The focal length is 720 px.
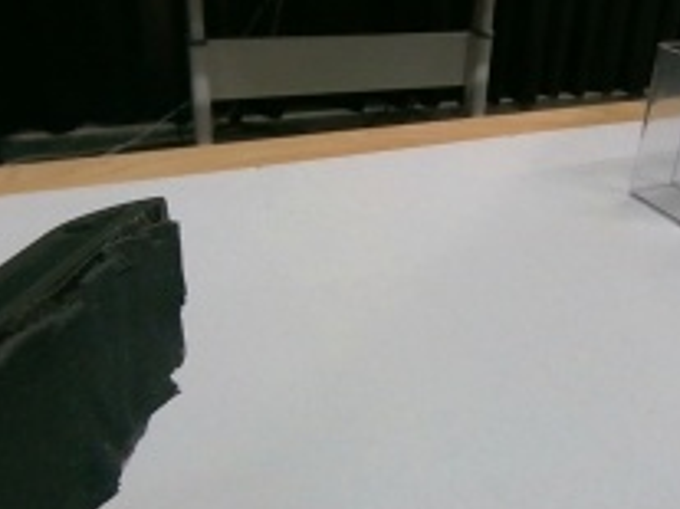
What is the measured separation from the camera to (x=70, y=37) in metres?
2.046

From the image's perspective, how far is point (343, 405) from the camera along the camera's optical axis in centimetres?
27.9

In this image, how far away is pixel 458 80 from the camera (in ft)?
6.446

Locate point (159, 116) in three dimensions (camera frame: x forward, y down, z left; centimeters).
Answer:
(222.3, -41.6, 52.8)

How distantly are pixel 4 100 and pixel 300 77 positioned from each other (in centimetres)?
84.7

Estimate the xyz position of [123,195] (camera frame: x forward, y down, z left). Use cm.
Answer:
(43.9, -3.5, 12.3)

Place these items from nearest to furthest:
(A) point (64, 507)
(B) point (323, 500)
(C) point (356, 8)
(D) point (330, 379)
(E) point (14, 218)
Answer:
(A) point (64, 507) < (B) point (323, 500) < (D) point (330, 379) < (E) point (14, 218) < (C) point (356, 8)

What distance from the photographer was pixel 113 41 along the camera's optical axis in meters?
2.086

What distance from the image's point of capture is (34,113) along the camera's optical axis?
2128mm

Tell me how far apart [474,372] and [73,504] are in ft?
0.776

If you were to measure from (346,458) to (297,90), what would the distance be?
163.9cm

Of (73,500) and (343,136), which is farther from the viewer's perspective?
(343,136)

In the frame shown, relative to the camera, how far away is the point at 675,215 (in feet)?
1.370

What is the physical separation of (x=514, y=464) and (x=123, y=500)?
128mm

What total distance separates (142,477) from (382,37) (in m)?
1.688

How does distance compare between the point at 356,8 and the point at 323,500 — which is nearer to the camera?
the point at 323,500

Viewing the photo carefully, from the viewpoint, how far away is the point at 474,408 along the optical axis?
27.6 centimetres

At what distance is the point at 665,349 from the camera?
0.305 metres

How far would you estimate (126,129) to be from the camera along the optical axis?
2.214 meters

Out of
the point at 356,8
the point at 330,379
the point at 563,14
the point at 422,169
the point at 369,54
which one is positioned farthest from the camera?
the point at 563,14

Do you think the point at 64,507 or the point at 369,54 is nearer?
the point at 64,507

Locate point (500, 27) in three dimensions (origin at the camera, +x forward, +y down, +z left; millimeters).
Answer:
(2430, -805, -569)
